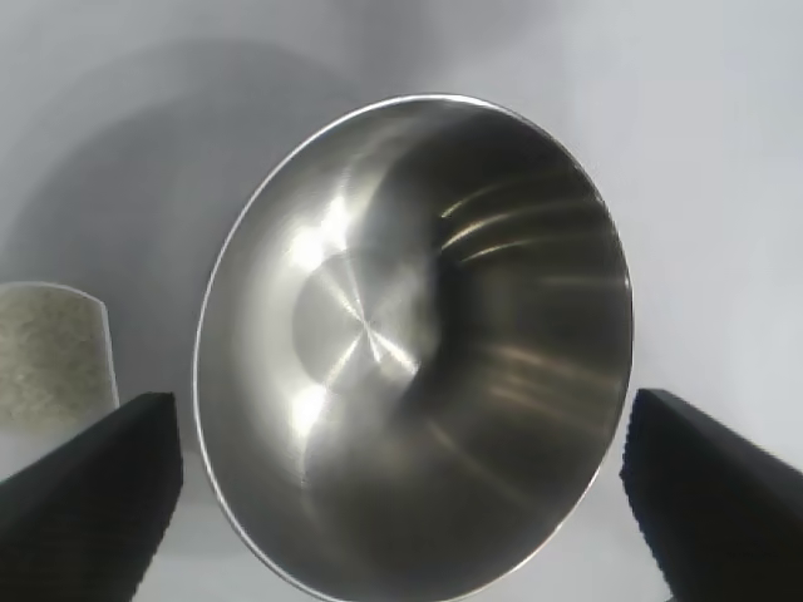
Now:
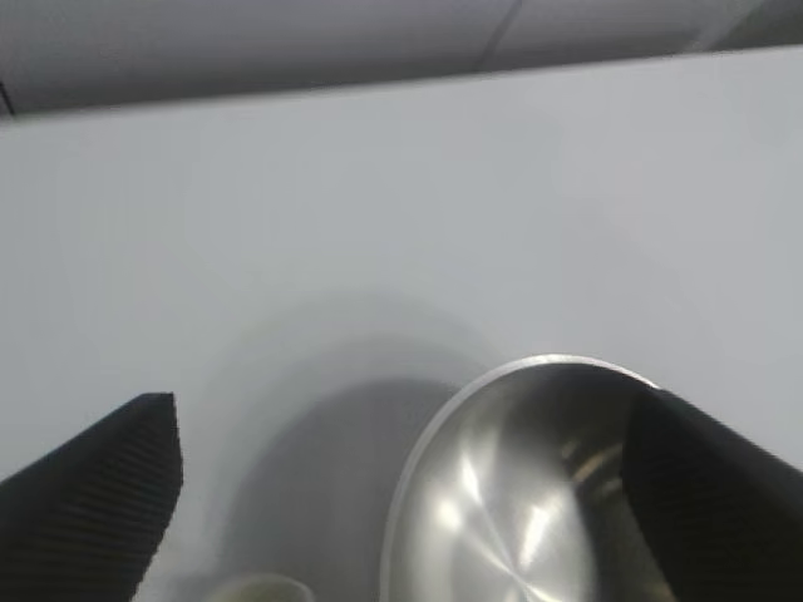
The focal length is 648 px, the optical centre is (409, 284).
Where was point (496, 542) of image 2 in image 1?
[351, 288]
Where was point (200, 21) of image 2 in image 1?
out of view
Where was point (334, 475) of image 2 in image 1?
[174, 185]
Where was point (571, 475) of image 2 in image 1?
[444, 235]
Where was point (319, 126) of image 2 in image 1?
out of view
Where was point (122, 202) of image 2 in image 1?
out of view
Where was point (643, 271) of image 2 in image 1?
[578, 29]
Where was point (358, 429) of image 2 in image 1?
[211, 137]
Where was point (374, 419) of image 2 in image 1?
[233, 130]
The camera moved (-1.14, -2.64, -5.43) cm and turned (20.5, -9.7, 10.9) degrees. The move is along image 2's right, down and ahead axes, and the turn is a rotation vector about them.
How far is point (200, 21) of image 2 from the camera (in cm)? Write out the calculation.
Same point in image 1: out of view, so can't triangulate
Depth by eye ≈ 45.7 cm
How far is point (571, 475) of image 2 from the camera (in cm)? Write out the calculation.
Same point in image 1: (444, 235)
Lens distortion: small
With the camera's turn undone = (444, 235) rotated by (-20.5, 9.7, -10.9) degrees = (573, 455)
Parallax in y = 455 − 475 = -20 px
Pixels from centre = 455 − 284 = 171 px
Depth = (focal length × move down − pixels from centre × move ahead) / parallax = (648 × (-2.64) − 171 × (-5.43)) / (-20) = (-1710.72 − (-928.53)) / (-20) = -782.19 / (-20) = 39.1 cm
